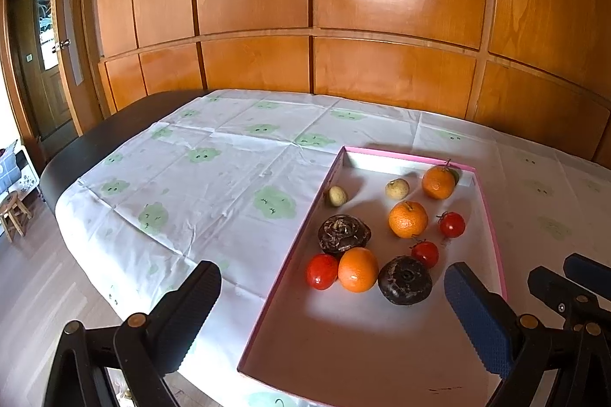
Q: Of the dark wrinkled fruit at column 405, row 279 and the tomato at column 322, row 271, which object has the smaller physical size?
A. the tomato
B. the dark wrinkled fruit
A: A
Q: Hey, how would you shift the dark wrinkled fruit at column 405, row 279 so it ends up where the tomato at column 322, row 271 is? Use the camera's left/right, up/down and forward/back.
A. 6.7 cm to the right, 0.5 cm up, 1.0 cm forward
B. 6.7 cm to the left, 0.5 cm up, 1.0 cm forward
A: B
